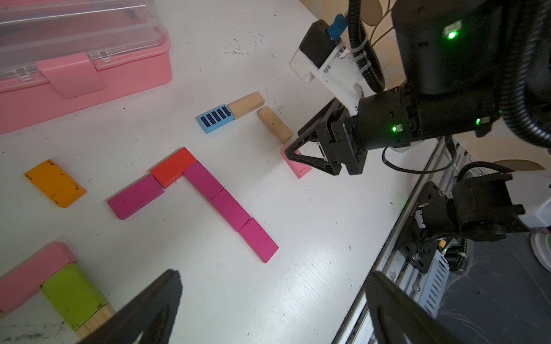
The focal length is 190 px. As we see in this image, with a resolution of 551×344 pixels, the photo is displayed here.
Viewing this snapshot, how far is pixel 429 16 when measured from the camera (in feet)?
0.432

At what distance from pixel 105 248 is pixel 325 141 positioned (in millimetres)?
303

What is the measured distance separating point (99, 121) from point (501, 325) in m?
0.772

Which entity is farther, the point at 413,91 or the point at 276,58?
the point at 276,58

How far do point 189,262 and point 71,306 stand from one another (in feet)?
0.383

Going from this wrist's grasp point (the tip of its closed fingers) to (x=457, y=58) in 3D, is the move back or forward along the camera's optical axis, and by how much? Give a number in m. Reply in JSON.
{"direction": "forward", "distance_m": 0.042}

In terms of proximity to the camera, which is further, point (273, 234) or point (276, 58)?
point (276, 58)

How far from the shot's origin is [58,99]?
10.05 inches

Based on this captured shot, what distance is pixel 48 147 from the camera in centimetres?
26.1

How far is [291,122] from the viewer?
15.64 inches

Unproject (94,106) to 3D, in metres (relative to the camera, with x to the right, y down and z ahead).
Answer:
(-0.281, -0.094, 0.298)

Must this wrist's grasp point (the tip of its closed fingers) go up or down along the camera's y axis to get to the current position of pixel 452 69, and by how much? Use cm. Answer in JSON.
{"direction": "up", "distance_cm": 12.2}

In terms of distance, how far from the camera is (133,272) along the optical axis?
0.783 ft

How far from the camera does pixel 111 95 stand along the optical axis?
0.982 ft

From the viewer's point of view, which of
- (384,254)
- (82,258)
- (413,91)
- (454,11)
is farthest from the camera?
(384,254)

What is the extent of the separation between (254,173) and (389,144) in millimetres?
205

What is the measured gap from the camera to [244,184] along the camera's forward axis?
0.321 m

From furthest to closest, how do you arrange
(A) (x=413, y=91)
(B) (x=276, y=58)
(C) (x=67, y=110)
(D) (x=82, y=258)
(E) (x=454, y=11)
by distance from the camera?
(B) (x=276, y=58) → (C) (x=67, y=110) → (D) (x=82, y=258) → (A) (x=413, y=91) → (E) (x=454, y=11)

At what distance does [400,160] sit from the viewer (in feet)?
1.482

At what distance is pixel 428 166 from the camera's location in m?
0.471

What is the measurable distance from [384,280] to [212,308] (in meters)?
0.241

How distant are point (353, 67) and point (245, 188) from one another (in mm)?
218

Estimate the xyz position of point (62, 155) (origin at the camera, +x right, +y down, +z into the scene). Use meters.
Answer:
(-0.291, -0.020, 0.262)

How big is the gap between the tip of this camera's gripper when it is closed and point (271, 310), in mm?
215

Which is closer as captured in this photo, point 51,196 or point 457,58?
point 457,58

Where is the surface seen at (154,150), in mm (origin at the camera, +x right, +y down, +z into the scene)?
(-187, -30, 300)

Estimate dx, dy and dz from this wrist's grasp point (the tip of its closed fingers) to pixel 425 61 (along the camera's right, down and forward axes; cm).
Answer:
(11.7, -13.0, 5.4)
